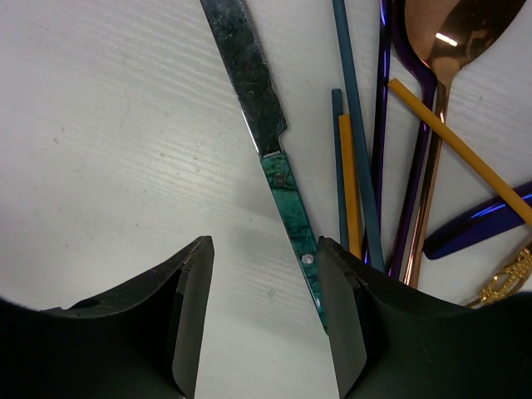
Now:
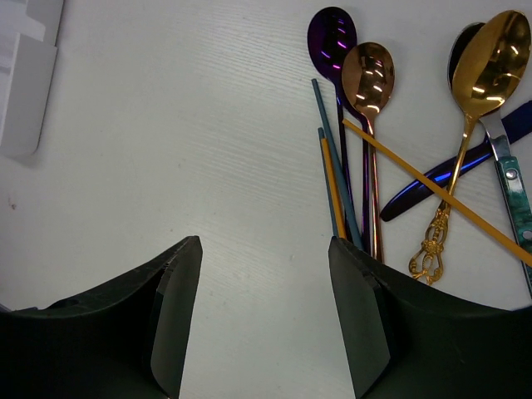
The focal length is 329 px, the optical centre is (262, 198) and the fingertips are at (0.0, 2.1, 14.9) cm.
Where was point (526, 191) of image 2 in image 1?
out of view
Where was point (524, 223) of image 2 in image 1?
out of view
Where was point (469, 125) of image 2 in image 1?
out of view
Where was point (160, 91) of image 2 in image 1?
out of view
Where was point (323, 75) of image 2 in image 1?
out of view
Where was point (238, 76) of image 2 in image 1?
out of view
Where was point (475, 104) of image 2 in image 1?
out of view
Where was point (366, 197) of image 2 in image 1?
[406, 216]
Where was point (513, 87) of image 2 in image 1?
out of view
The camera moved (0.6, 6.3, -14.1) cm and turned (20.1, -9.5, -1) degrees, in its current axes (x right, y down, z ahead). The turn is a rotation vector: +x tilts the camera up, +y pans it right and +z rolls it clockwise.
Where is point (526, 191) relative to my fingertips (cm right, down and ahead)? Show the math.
Same point in image 1: out of view, so can't triangulate
Estimated depth ≈ 23.8 cm
Right of the camera ≈ 19.4 cm
Down from the camera ≈ -0.5 cm
Offset = (right, down, depth) − fingertips = (19.4, -0.5, 23.8) − (0.0, 2.1, 14.9) = (19.4, -2.6, 8.9) cm
If I closed now, would that point be between the fingertips? no
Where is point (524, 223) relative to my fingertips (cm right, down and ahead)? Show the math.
Same point in image 1: out of view, so can't triangulate
Estimated depth ≈ 23.3 cm
Right of the camera ≈ 18.9 cm
Down from the camera ≈ 1.8 cm
Offset = (right, down, depth) − fingertips = (18.9, 1.8, 23.3) − (0.0, 2.1, 14.9) = (18.9, -0.3, 8.4) cm
If I closed now, would that point be between the fingertips? no
